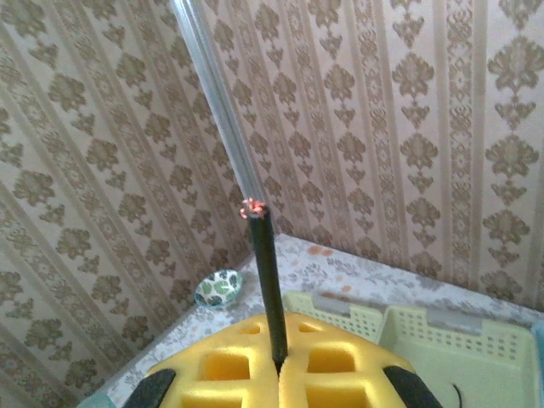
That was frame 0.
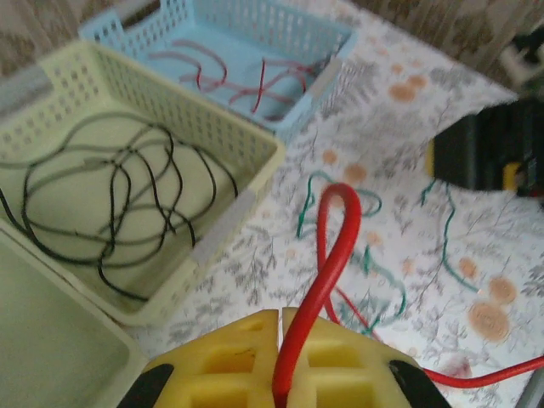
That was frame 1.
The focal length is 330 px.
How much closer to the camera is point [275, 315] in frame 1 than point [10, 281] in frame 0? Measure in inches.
21.2 inches
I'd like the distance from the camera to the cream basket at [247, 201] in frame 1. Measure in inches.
about 11.4 inches
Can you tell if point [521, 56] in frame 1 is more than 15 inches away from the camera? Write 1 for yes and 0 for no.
0
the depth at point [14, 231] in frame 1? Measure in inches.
about 10.4 inches
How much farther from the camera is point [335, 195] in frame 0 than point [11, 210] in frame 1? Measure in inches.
17.5 inches
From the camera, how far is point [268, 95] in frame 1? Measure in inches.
about 18.7 inches
